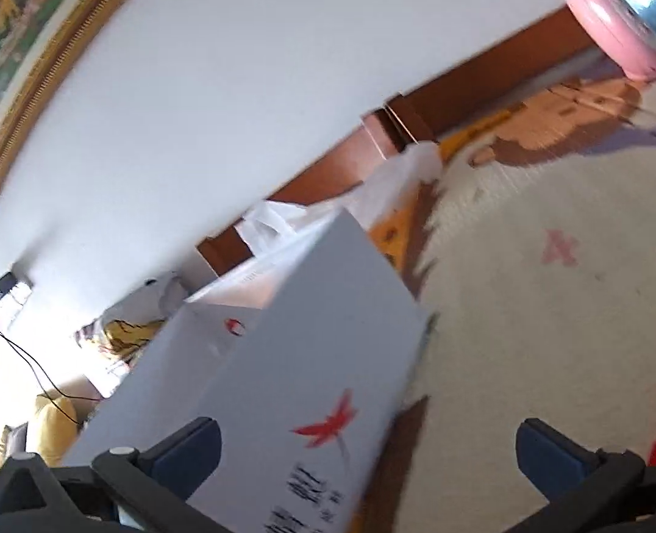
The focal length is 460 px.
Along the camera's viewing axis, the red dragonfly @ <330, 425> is 0.197 meters out.
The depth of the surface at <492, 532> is 0.140 meters.
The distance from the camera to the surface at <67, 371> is 1.121 meters.
